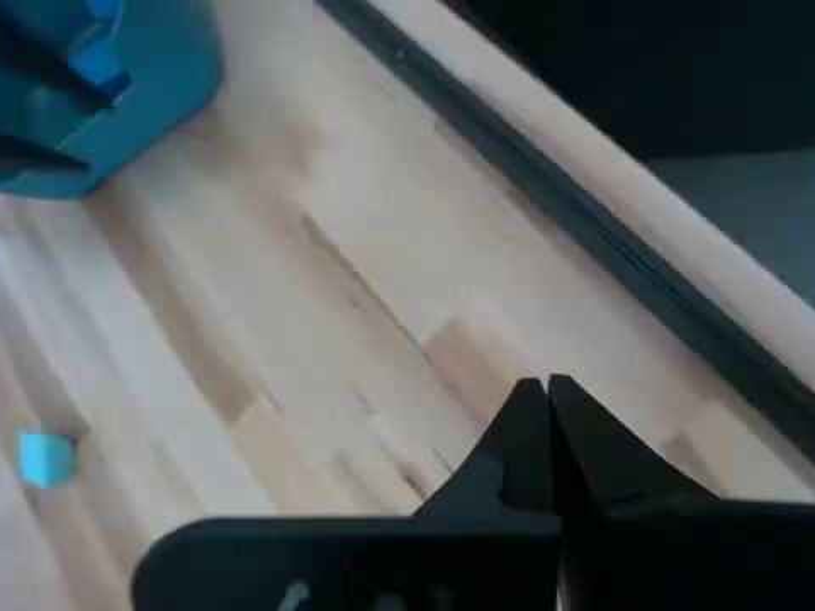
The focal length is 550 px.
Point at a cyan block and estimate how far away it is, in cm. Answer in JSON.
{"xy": [46, 450], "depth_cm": 36.8}
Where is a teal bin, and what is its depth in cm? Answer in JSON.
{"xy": [138, 44], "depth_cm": 29.7}
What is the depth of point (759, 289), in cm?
22.9
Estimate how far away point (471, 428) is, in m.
0.276
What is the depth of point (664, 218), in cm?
24.4
